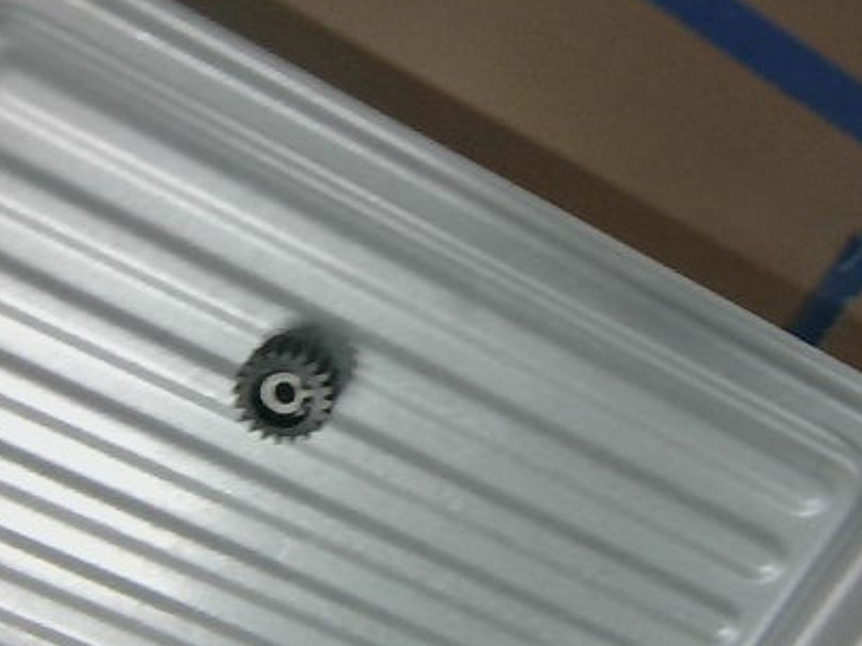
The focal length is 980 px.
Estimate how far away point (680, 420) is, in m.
0.225
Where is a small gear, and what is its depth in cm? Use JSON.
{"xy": [289, 378], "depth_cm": 21.1}
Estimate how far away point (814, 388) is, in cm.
22.2
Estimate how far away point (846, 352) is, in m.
0.223
